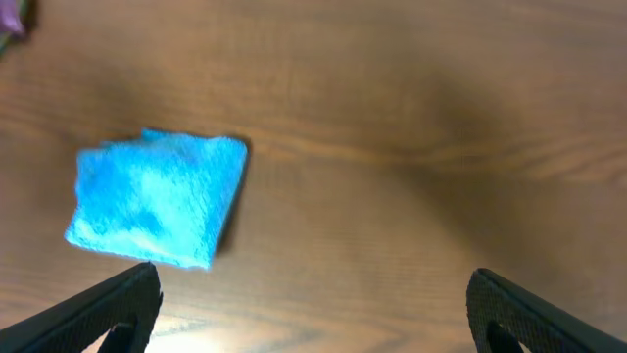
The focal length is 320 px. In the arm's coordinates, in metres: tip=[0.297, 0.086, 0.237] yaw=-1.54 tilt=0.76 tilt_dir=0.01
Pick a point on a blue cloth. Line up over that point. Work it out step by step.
Blue cloth: at (158, 181)
Where the gripper would land: (307, 286)
Gap right in the image ≈ -0.146 m
Gap up in the image ≈ 0.096 m
Image right, in the arm's axes = (cos(yaw), sin(yaw)) = (cos(-1.54), sin(-1.54)) = (0.031, -1.000)
Image up, in the arm's axes = (-sin(yaw), cos(yaw)) = (1.000, 0.031)
Move = gap right × image right + gap up × image up = -0.146 × (0.031, -1.000) + 0.096 × (1.000, 0.031) = (0.091, 0.149) m
Target = tip + move = (0.297, 0.086) + (0.091, 0.149) = (0.388, 0.235) m
Length of the move = √(0.091² + 0.149²) = 0.175 m
Lined up to begin with (within 0.02 m)? 0.175 ≥ 0.02, so no
